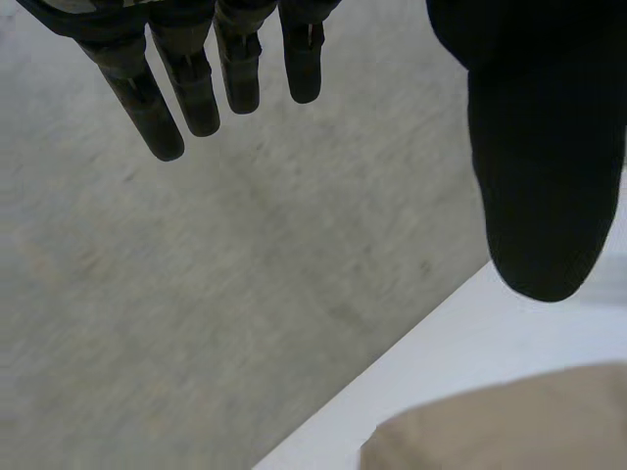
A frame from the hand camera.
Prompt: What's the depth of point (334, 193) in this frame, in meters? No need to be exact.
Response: Around 0.70 meters.

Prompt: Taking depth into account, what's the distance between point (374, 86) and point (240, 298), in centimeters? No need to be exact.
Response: Looks like 47 centimeters.

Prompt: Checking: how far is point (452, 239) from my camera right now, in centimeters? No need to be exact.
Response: Its depth is about 75 centimeters.

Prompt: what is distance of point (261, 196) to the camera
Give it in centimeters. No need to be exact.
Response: About 66 centimeters from the camera.

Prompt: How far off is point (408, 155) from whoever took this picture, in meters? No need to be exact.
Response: I'd estimate 0.75 meters.

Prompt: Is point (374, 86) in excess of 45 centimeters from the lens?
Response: yes

